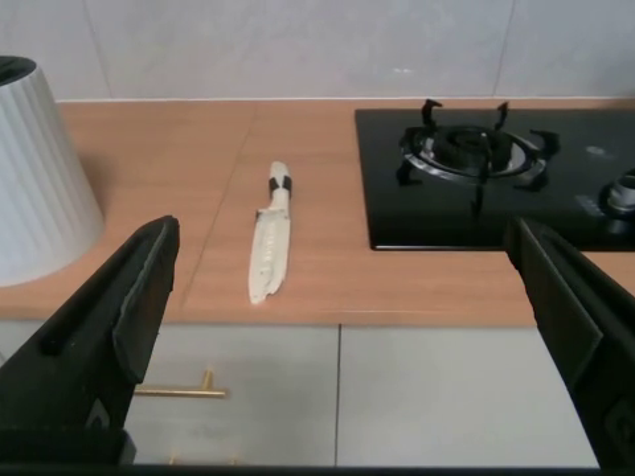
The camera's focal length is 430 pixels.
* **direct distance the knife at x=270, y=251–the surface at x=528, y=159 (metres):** 0.414
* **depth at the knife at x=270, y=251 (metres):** 0.464
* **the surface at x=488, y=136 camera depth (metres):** 0.656
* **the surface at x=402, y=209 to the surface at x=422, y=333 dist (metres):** 0.155
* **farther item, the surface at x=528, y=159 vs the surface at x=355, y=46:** surface at x=355, y=46
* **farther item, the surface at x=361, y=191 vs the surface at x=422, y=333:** surface at x=361, y=191
